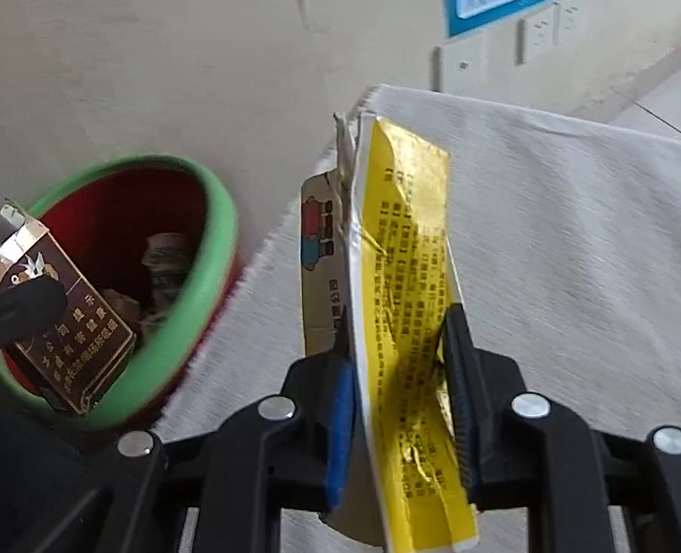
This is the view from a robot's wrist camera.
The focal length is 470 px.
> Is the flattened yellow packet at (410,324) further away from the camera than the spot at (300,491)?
Yes
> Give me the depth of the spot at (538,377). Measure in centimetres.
25 cm from the camera.
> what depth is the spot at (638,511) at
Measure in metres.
Approximately 0.06 m.
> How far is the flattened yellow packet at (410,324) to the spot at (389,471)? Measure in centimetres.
Close to 4 cm.
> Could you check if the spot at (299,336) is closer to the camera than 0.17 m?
No
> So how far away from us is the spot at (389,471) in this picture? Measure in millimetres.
It's about 103 mm away.
